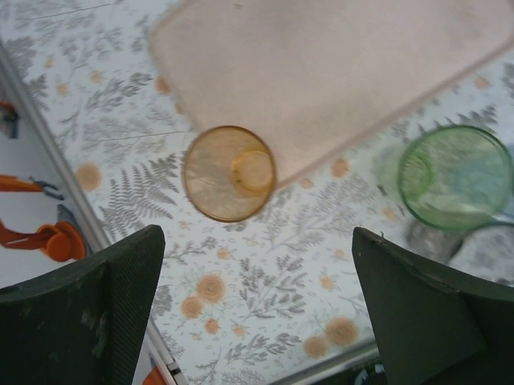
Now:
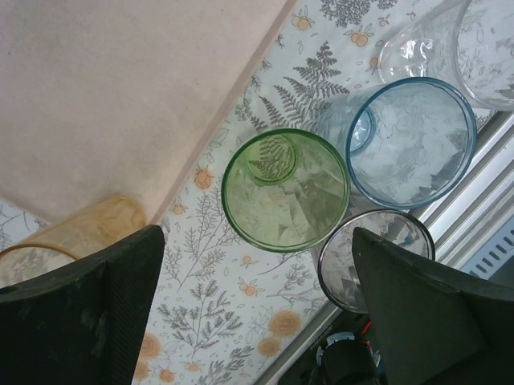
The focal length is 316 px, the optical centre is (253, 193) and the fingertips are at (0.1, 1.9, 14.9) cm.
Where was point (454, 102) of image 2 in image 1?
out of view
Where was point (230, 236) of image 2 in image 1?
[335, 226]
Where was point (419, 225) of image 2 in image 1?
out of view
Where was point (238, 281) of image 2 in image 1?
[321, 269]
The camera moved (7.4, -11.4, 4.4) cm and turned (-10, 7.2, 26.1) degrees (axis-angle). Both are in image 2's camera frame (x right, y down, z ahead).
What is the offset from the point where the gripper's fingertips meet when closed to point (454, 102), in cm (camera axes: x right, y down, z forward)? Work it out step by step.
Match in image 1: out of view, so can't triangulate
Estimated depth ~ 19.2 cm
Right of the camera ~ 12.4 cm
Down from the camera ~ -5.6 cm
Offset = (right, down, depth) - fingertips = (12.4, -5.6, 19.2) - (0.1, 1.9, 14.9) = (12.3, -7.5, 4.3) cm
Between the fingers? no
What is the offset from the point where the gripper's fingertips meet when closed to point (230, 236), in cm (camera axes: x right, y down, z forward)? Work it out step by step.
Match in image 1: (335, 226)
Lens distortion: small
With the camera's turn undone = (335, 226) rotated by (10, -7.2, -26.1) degrees = (289, 142)
Disparity in y = 142 - 236 = -94 px
Pixels from centre = 142 - 193 = -51 px
Depth = (focal length * move down - pixels from centre * move ahead) / disparity = (316 * (-11.4) - (-51) * 4.4) / (-94) = (-3602.4 - (-224.4)) / (-94) = -3378 / (-94) = 35.9 cm
Right of the camera = (x - centre x) * depth / focal length = (230 - 253) * 35.9 / 316 = -2.6 cm
Down from the camera = (y - centre y) * depth / focal length = (236 - 193) * 35.9 / 316 = 4.9 cm
Offset = (right, down, depth) - fingertips = (-2.6, 4.9, 35.9) - (0.1, 1.9, 14.9) = (-2.7, 3.0, 21.0) cm
Between the fingers? no
